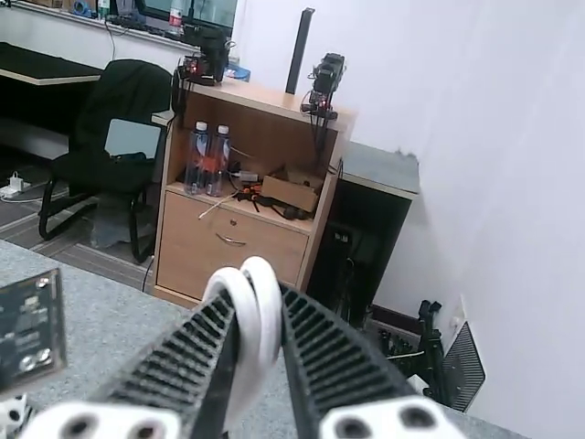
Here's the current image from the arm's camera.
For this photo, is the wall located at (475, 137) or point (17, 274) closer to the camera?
Point (17, 274).
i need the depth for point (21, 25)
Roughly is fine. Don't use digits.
Two hundred eleven centimetres.
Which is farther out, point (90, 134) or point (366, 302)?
Point (90, 134).
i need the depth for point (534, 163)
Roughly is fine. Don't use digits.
One hundred twenty-nine centimetres.
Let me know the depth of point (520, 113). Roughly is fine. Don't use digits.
One hundred forty-five centimetres.
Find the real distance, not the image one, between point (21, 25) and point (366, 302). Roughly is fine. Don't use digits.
Two hundred twenty-two centimetres.
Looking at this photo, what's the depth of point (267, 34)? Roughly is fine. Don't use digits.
One hundred sixty-seven centimetres.
